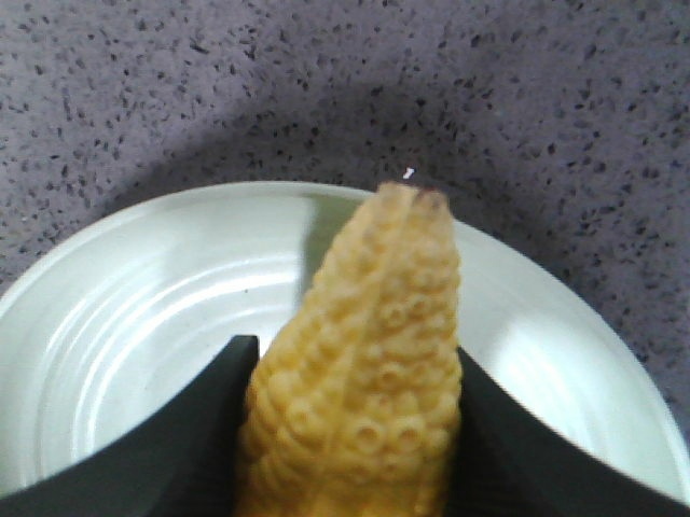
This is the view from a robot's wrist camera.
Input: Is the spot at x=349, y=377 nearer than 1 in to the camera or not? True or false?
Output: false
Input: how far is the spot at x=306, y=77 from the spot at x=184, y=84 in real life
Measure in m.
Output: Somewhere around 0.032 m.
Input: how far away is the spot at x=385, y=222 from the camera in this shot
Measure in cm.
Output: Depth: 8.5 cm.
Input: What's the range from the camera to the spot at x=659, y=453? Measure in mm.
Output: About 127 mm from the camera.
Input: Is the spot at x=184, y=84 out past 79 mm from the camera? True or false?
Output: true
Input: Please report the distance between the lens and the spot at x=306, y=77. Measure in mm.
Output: Maybe 135 mm.
